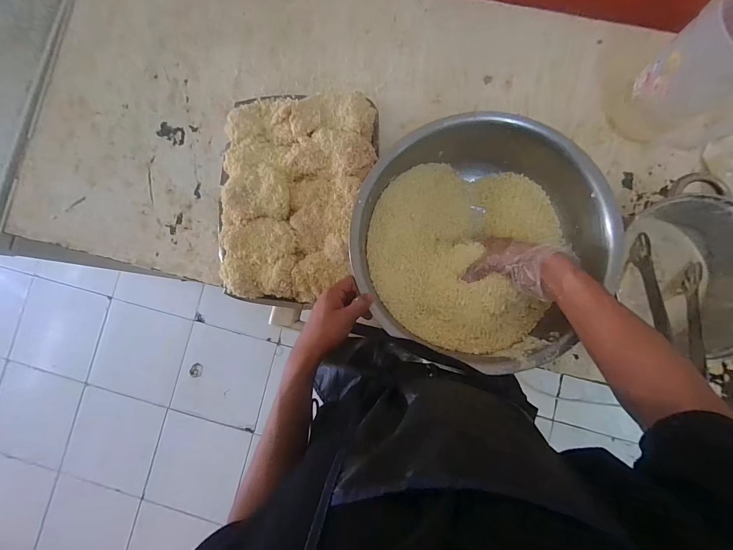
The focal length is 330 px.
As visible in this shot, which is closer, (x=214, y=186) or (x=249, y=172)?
(x=249, y=172)

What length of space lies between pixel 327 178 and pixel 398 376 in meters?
0.358

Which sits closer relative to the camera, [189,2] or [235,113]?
[235,113]

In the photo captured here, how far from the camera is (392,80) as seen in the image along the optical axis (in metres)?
0.650

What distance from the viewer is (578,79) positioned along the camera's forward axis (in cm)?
61.9

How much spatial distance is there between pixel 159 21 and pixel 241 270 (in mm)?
583

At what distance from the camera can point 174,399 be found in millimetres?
1503

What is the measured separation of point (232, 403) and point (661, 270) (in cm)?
159.9

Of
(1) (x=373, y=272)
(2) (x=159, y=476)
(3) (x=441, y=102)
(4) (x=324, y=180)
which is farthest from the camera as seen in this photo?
(2) (x=159, y=476)

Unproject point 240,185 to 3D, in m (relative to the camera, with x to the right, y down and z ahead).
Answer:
(-0.220, -0.155, 0.579)

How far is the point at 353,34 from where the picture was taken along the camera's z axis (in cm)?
65.9

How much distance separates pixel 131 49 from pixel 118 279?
121.6cm

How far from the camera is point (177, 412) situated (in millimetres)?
1519

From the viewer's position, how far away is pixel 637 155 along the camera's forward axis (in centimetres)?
60.7

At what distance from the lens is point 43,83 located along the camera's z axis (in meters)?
0.698

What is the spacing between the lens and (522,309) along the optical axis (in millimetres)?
545

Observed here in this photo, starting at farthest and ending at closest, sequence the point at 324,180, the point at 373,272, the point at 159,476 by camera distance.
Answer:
1. the point at 159,476
2. the point at 324,180
3. the point at 373,272

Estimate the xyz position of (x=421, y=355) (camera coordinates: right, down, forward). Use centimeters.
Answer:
(7.7, 11.3, 46.9)

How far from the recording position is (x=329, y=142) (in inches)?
22.55

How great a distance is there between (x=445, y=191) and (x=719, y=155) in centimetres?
47.9

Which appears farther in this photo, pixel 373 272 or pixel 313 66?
pixel 313 66

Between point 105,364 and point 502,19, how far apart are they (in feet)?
6.627

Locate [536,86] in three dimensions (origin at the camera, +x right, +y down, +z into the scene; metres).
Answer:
(0.324, -0.357, 0.631)
